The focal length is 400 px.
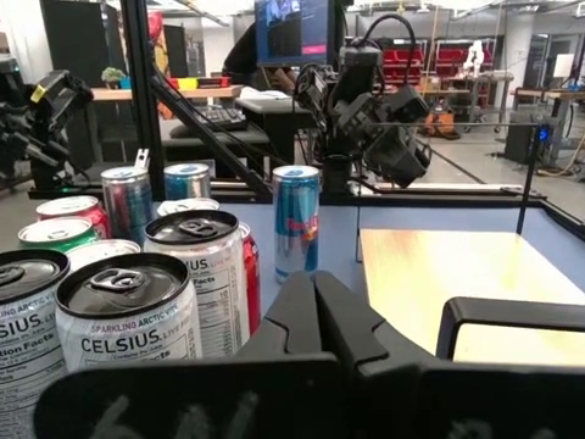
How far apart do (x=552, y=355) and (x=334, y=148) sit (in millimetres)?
513

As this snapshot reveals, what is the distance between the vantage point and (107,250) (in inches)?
10.42

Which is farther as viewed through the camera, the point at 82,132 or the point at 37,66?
the point at 37,66

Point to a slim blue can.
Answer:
[296, 220]

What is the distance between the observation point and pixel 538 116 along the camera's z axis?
5003mm

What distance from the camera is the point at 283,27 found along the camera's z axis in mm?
1406

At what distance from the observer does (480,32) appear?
16.442 ft

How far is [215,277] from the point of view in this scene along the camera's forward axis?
0.722 ft

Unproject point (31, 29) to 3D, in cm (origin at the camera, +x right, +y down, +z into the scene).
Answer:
(-247.2, -178.9, 362.6)

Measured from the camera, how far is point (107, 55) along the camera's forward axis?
3312 mm

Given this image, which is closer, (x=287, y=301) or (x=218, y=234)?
(x=287, y=301)

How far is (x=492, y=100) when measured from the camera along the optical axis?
17.361 ft

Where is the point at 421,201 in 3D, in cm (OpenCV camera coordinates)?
(24.3, -3.3, 76.2)

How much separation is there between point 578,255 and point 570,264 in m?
0.037

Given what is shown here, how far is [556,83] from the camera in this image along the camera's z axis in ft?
15.865

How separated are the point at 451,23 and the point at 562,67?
1.400m

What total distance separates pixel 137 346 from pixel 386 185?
0.733 meters
